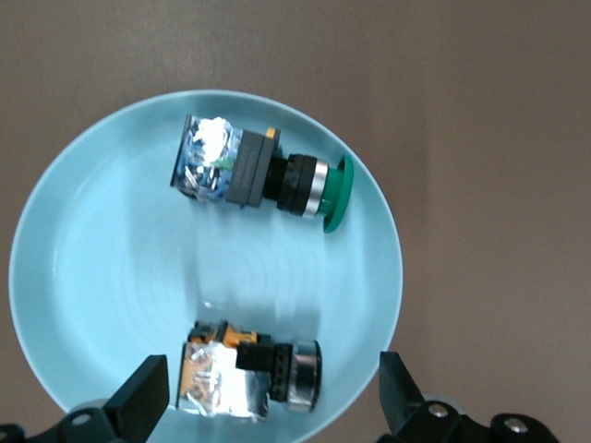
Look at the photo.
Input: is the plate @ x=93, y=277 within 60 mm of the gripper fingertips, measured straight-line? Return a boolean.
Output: False
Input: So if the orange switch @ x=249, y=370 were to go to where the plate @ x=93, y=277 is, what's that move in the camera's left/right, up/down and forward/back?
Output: 80 mm to the left; 43 mm up; 9 mm forward.
